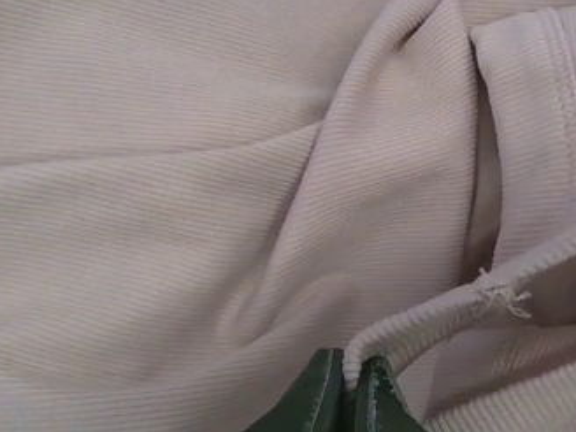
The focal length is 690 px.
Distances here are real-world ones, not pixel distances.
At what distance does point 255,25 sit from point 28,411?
0.430 ft

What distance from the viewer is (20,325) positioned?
0.184 meters

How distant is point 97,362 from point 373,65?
0.113 metres

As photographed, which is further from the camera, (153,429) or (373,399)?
(153,429)

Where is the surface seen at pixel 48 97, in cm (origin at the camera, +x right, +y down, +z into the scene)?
(-6.7, -3.3, 20.7)

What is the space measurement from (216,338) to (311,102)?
7.8 cm

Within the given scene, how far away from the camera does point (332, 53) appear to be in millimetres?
225

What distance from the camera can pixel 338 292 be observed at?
196 mm

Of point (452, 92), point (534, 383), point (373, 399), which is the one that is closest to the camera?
point (373, 399)

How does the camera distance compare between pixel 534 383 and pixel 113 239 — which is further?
pixel 113 239

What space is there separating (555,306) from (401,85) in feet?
0.263

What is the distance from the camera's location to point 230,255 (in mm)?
200

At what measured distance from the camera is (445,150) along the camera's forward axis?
20.0cm

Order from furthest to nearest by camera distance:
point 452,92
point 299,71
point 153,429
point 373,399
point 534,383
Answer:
1. point 299,71
2. point 452,92
3. point 153,429
4. point 534,383
5. point 373,399

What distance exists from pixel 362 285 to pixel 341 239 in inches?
0.59

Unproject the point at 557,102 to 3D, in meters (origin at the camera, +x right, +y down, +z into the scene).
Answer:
(0.074, -0.032, 0.183)

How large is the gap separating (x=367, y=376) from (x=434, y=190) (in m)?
0.093

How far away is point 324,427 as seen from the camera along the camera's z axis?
99 mm

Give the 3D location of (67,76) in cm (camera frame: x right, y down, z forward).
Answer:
(-6.2, -3.9, 20.9)

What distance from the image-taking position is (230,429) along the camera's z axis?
185 millimetres

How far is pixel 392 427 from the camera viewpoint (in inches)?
3.80

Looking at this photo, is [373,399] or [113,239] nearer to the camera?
[373,399]

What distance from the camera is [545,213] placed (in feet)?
0.591
